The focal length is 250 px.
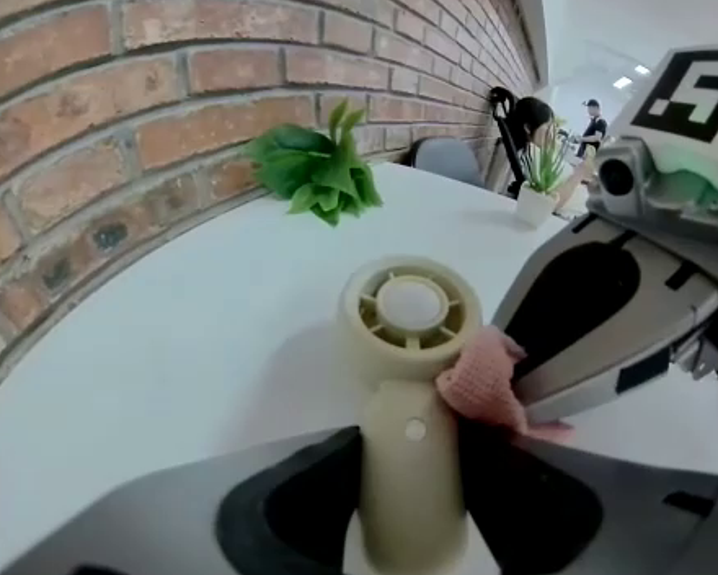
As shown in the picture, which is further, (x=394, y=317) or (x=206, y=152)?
(x=206, y=152)

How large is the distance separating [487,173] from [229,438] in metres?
1.650

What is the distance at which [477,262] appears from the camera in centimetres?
20.9

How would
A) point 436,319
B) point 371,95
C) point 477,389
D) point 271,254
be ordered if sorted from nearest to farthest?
point 477,389 → point 436,319 → point 271,254 → point 371,95

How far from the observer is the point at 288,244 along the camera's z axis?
0.229 metres

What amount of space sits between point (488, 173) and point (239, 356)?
1.674 m

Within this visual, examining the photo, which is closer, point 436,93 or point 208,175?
point 208,175

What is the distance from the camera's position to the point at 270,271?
19.9 centimetres

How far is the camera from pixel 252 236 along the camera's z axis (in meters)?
0.242

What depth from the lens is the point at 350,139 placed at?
0.252 meters

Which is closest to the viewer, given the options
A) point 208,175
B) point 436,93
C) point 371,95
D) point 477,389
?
point 477,389

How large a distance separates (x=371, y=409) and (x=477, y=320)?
0.061 metres

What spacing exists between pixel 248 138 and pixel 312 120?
0.103m

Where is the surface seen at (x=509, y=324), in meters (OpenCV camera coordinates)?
(0.074, 0.017, 0.105)

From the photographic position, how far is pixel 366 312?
112 millimetres

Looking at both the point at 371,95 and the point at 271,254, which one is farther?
the point at 371,95

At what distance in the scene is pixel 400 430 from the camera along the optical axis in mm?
80

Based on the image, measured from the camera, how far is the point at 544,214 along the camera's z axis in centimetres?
25.8

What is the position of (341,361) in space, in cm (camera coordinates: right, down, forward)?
(-1.0, 4.2, 13.7)

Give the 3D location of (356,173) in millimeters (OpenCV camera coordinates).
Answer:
(-5, -125, 264)

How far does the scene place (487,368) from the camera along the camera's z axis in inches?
3.06

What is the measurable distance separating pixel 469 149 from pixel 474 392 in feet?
2.633

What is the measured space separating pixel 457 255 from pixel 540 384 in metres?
0.160
